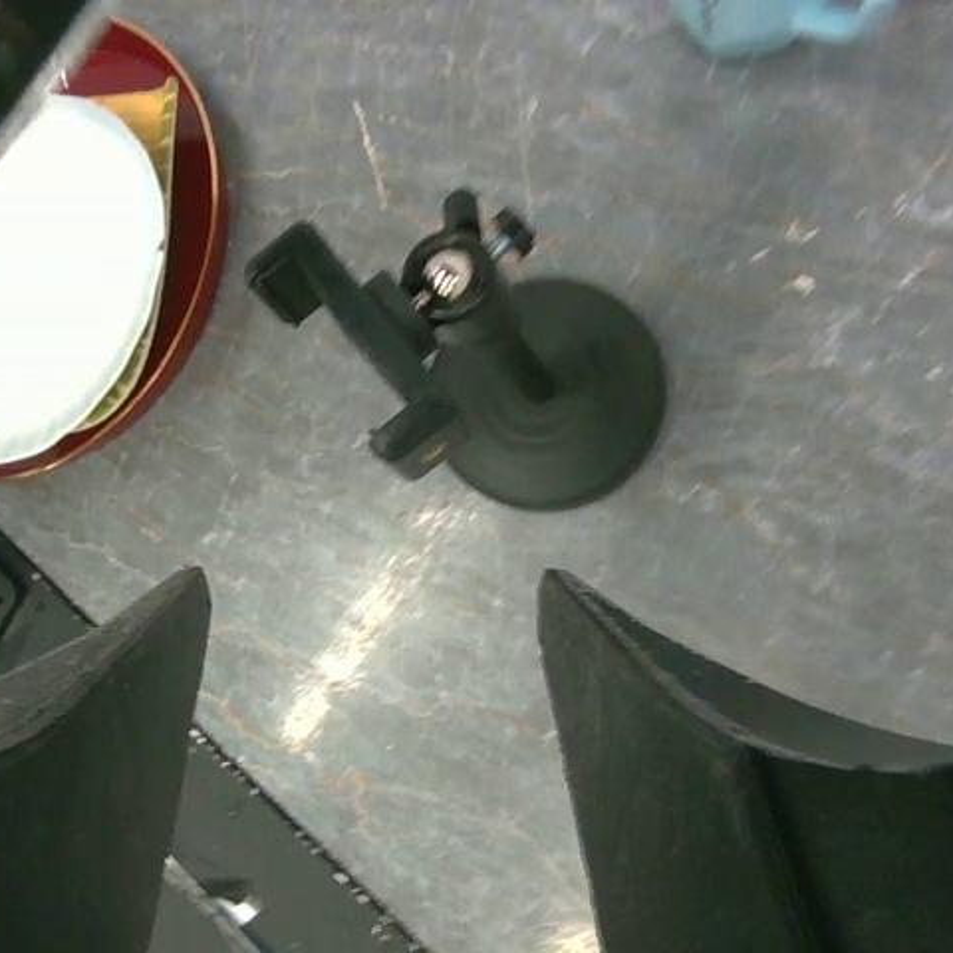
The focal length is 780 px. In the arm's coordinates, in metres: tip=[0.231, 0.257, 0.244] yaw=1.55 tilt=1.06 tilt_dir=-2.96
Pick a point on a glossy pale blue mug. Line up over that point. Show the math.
Glossy pale blue mug: pixel (733, 28)
Where the gripper would land: (552, 595)
Offset right in the picture ≈ 0.095 m
Offset up in the picture ≈ 0.240 m
Picture right, in the arm's axes = (cos(yaw), sin(yaw)) = (cos(1.55), sin(1.55)) = (0.021, 1.000)
Picture up, in the arm's axes = (-sin(yaw), cos(yaw)) = (-1.000, 0.021)
Move = offset right × picture right + offset up × picture up = 0.095 × (0.021, 1.000) + 0.240 × (-1.000, 0.021) = (-0.238, 0.100) m
New position = tip + move = (0.231, 0.257) + (-0.238, 0.100) = (-0.007, 0.357) m
Length of the move = √((-0.238)² + 0.100²) = 0.258 m
Lined up to begin with (within 0.02 m)? 0.258 ≥ 0.02, so no
